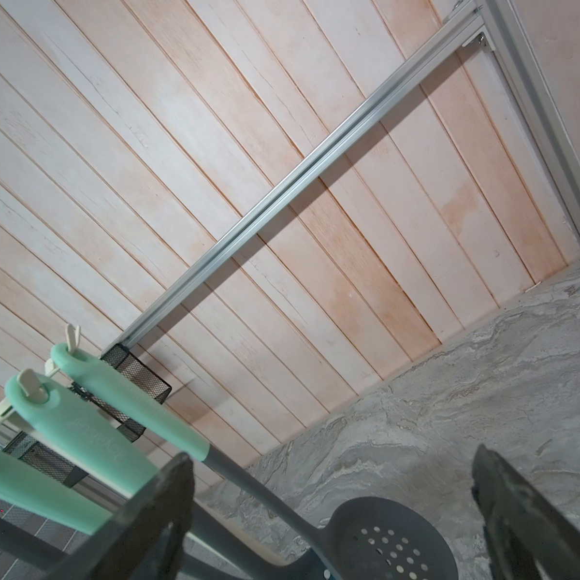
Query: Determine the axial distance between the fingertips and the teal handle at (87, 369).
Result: I'd say 8.5 cm.
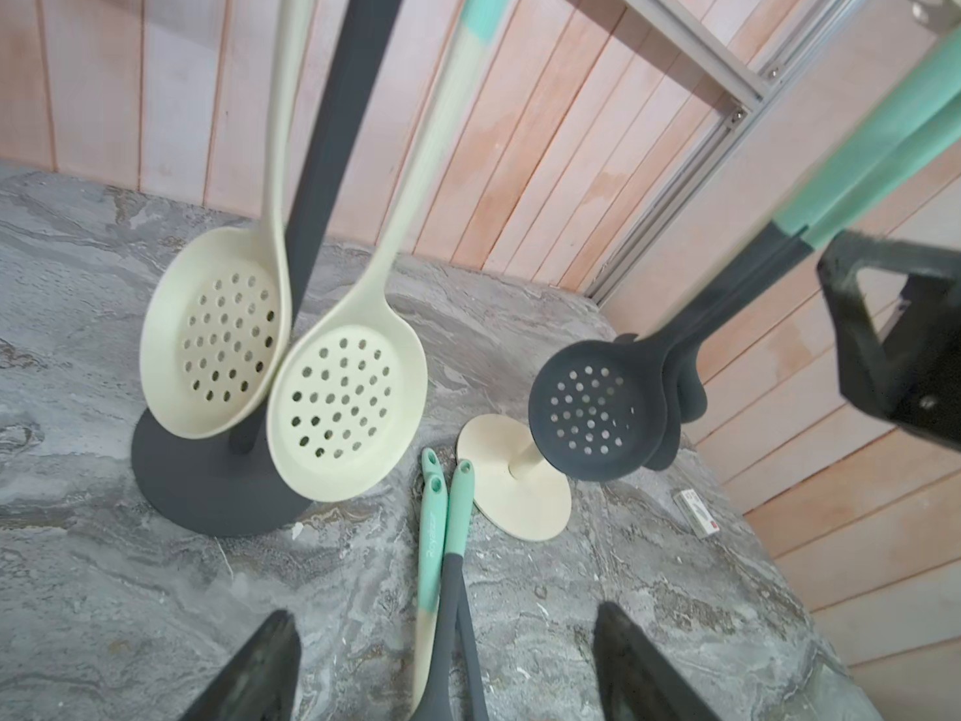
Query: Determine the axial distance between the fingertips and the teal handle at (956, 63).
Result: I'd say 17.3 cm.
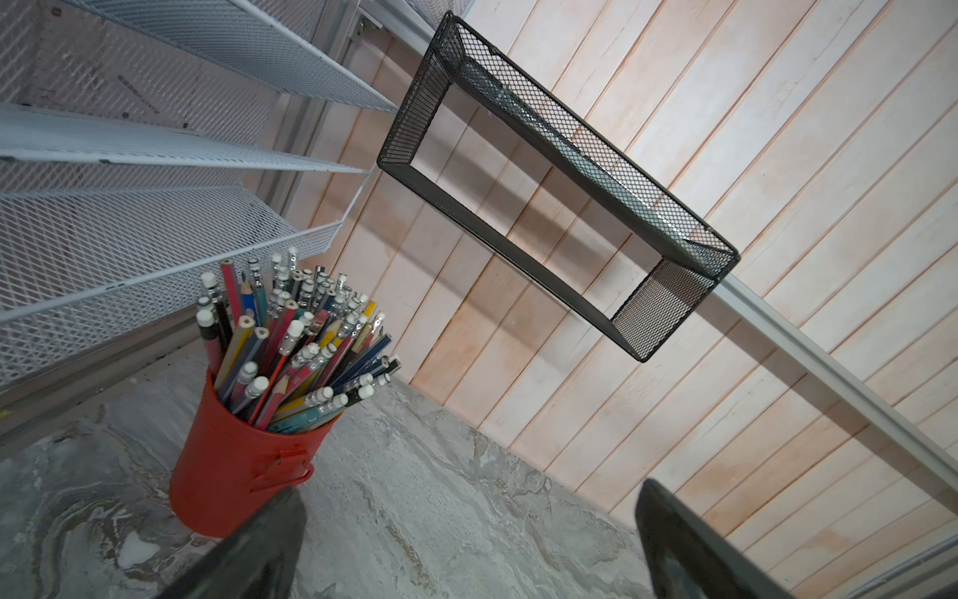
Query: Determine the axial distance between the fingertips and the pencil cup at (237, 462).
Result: I'd say 8.7 cm.
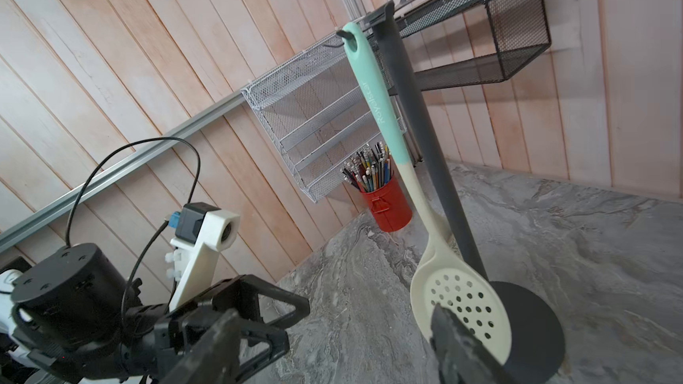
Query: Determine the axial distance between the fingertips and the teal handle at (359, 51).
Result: I'd say 15.4 cm.
